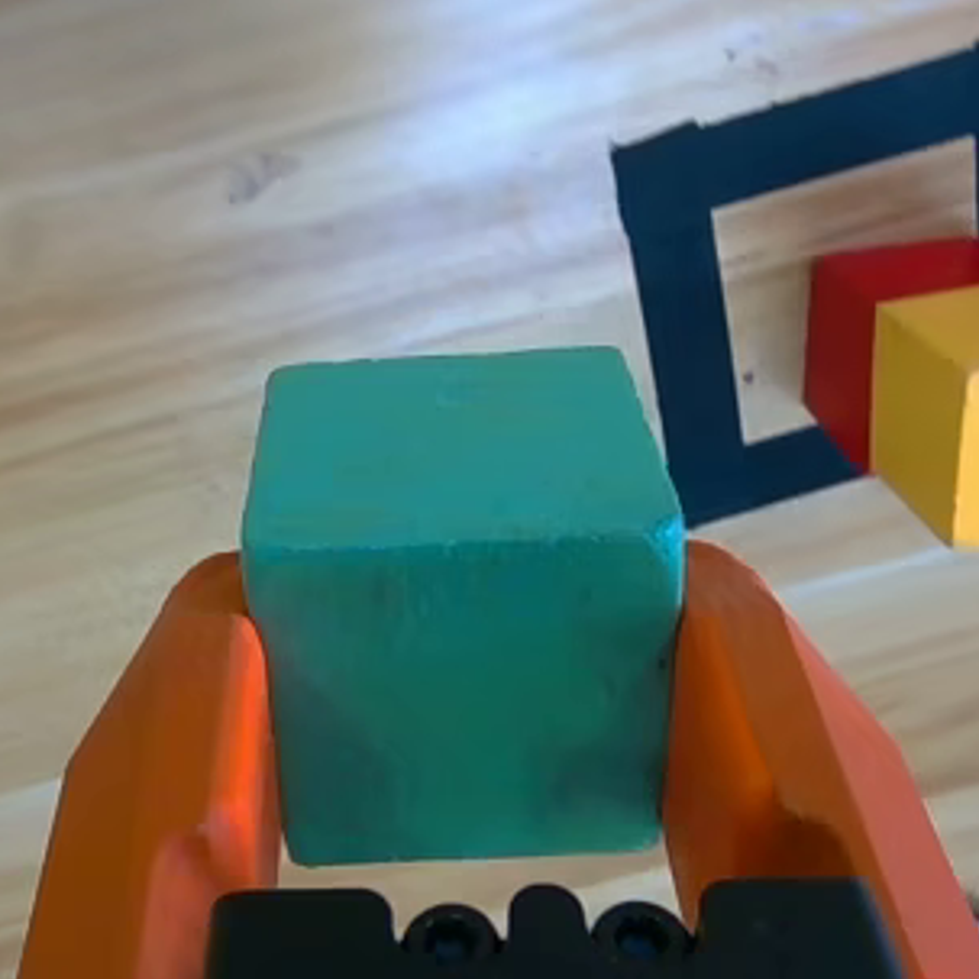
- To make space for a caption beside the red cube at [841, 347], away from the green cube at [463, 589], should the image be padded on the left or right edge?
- Right.
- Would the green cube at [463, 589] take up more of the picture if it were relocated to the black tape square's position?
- No.
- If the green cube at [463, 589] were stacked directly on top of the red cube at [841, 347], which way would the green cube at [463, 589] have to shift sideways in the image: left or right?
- Right.
